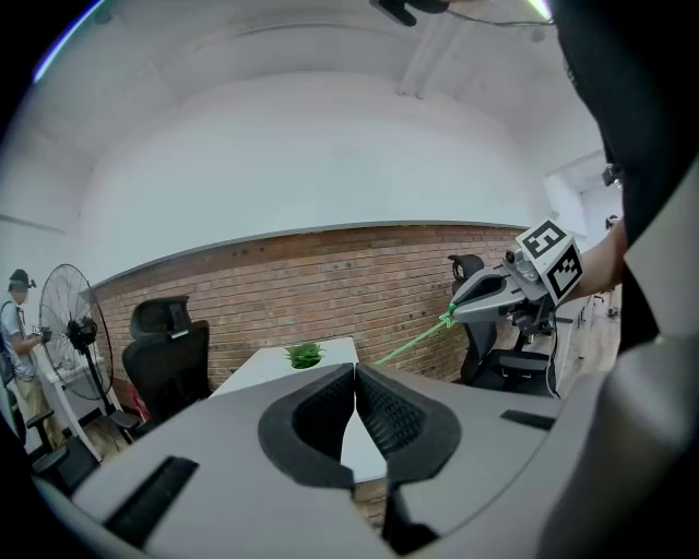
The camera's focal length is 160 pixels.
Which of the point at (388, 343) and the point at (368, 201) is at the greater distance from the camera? point at (388, 343)
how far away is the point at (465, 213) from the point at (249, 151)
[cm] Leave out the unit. 159.3
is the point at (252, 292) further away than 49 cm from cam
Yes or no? Yes
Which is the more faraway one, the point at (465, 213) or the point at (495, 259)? point at (495, 259)
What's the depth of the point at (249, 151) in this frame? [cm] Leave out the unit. 81.1
